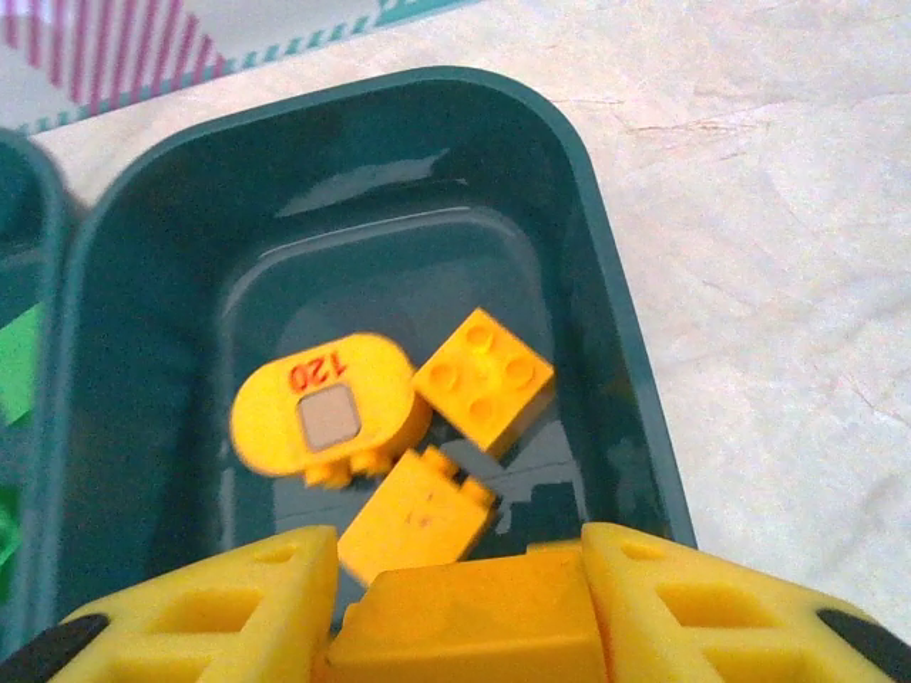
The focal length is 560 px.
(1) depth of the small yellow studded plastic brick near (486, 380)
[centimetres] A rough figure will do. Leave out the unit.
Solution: 17
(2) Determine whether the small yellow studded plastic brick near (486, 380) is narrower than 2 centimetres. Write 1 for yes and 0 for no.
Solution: 0
